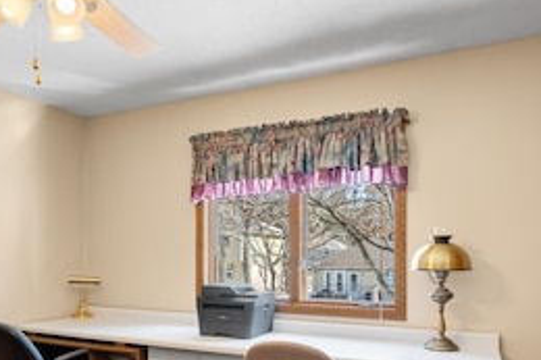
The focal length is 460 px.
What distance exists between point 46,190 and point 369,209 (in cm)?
243

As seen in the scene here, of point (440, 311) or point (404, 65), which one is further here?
point (404, 65)

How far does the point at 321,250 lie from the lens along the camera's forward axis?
3092mm

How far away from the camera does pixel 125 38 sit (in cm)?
201

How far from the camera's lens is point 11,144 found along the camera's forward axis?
131 inches

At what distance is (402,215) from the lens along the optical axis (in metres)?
2.82

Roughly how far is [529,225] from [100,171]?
3.08 metres

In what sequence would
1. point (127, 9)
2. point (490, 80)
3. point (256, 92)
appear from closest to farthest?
point (127, 9) → point (490, 80) → point (256, 92)

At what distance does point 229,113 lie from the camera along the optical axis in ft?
11.3

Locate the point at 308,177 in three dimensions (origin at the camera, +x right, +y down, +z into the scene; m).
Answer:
(0.23, 0.03, 3.05)

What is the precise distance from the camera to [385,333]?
2.68m

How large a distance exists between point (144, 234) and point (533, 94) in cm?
268

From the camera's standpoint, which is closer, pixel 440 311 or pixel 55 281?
pixel 440 311

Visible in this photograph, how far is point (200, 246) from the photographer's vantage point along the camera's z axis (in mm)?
3379

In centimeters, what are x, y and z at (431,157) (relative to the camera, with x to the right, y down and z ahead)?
(91, -9, 282)

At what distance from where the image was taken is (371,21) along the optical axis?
8.36 feet

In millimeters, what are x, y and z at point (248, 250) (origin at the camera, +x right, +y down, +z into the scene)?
(-177, 552, 3342)

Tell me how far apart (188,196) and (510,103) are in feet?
6.97

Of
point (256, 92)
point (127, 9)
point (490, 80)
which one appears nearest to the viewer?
point (127, 9)

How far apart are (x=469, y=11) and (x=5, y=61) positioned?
2573mm

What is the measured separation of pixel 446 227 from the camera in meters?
2.71

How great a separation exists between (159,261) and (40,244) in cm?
92

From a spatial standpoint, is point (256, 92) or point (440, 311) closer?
point (440, 311)
